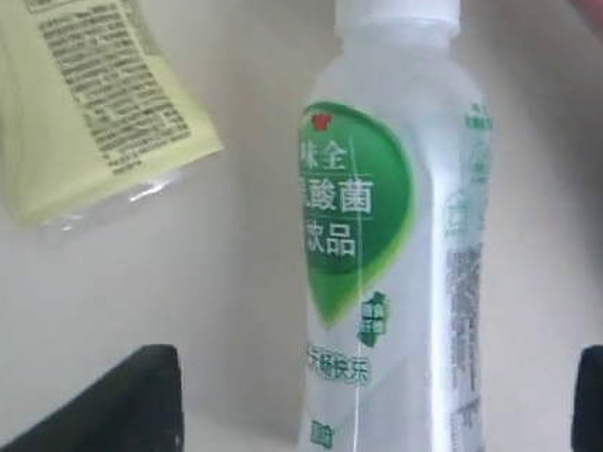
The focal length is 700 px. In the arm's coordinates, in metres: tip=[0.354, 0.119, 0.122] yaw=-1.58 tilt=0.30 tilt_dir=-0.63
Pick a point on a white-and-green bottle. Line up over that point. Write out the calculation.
White-and-green bottle: at (379, 259)
Spot straight below the gripper: (321, 277)
Offset right in the picture ≈ 0.016 m
Offset up in the picture ≈ 0.007 m
Picture right, in the arm's axes = (cos(yaw), sin(yaw)) = (cos(-1.58), sin(-1.58)) = (-0.009, -1.000)
Picture up, in the arm's axes = (-sin(yaw), cos(yaw)) = (1.000, -0.009)
Move = offset right * picture right + offset up * picture up = 0.016 * (-0.009, -1.000) + 0.007 * (1.000, -0.009) = (0.007, -0.016) m
Target = tip + move = (0.354, 0.119) + (0.007, -0.016) = (0.361, 0.103) m
Distance to move = sqrt(0.007^2 + (-0.016)^2) = 0.017 m
Already lined up (within 0.02 m)? 0.017 < 0.02, so yes
